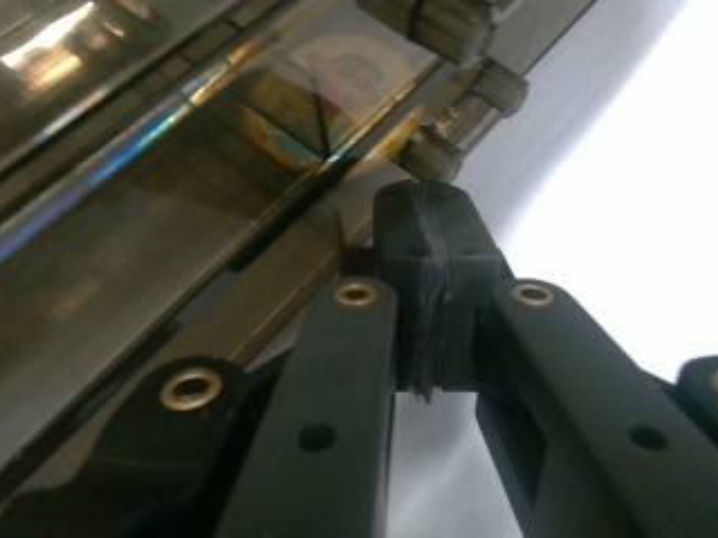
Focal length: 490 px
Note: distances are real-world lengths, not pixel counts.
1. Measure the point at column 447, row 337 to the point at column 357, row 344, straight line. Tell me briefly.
My estimate is 2.4 cm.
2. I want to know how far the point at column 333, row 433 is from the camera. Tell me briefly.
It's roughly 5.4 cm from the lens.
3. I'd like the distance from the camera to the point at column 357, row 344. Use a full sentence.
The camera is 6.8 cm from the point at column 357, row 344.
